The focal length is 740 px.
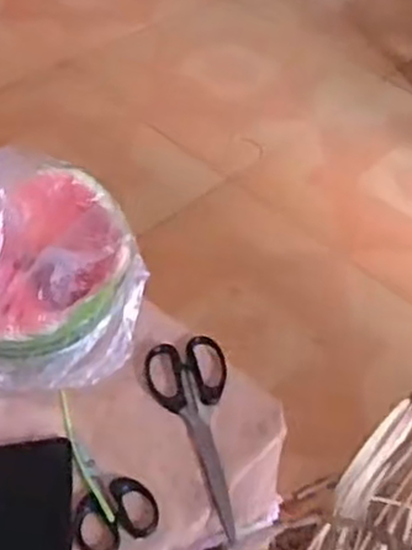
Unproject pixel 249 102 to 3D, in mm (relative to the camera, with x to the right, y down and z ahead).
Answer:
(106, -422, 1781)

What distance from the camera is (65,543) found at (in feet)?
2.025

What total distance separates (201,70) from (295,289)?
718 millimetres

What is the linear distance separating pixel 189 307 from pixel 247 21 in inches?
39.79

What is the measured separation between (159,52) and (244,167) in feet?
1.869

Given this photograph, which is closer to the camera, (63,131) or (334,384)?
(334,384)

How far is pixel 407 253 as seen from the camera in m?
1.529

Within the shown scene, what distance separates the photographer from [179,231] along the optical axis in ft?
4.837

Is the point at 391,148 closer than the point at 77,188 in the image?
No

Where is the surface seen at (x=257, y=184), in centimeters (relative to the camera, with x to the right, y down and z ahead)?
(10.8, -19.2, 155.8)

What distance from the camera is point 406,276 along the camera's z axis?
4.881 feet

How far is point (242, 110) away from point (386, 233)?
0.463 m

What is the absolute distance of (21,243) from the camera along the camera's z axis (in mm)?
649

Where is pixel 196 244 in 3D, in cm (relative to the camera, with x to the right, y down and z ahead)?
(-1.8, -6.2, 148.2)

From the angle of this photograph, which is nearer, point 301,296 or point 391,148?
point 301,296

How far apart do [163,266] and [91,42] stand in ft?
2.791

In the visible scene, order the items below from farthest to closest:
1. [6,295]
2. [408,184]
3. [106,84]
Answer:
[106,84] > [408,184] > [6,295]

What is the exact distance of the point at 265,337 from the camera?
1.449m

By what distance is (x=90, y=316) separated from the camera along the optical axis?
64.7 centimetres

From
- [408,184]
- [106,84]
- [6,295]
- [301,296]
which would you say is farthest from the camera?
[106,84]

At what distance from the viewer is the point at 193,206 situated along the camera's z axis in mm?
1493

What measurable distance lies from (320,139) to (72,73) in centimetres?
65.0

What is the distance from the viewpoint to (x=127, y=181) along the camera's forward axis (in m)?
1.552
